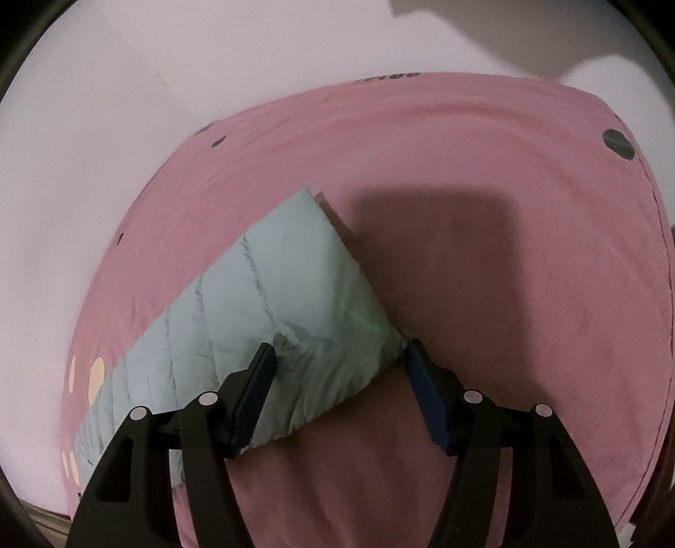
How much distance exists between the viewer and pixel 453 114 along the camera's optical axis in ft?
0.640

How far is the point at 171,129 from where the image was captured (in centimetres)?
60.5

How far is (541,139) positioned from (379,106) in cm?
18.3

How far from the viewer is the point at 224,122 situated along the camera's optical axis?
1.694 ft

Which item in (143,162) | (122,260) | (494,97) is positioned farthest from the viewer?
(143,162)

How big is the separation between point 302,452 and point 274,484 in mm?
30

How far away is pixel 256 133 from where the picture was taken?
13.99 inches

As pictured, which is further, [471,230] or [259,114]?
[259,114]

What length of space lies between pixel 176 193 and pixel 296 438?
0.468 meters

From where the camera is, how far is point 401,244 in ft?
0.503

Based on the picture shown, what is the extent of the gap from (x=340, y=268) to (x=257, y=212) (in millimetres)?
147

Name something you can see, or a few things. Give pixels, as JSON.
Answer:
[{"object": "pale wall", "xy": [211, 63]}]

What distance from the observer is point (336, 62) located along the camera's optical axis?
0.334 meters

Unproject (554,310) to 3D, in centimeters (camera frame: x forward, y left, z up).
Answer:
(9.7, -10.8, -1.5)

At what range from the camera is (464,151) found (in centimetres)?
16.8

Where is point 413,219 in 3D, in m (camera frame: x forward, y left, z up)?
(0.158, -0.047, 0.038)

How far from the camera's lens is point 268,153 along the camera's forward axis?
29.6 cm
